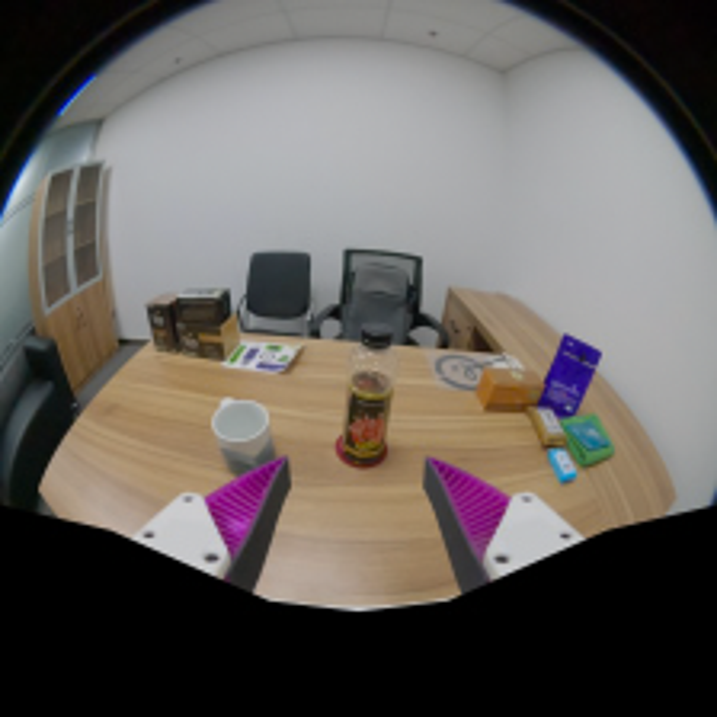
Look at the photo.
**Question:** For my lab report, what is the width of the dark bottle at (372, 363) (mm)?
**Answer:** 52 millimeters or so.

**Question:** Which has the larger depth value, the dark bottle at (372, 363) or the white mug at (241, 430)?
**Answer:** The white mug is more distant.

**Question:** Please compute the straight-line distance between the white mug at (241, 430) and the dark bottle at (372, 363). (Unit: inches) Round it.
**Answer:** Looks like 10 inches.

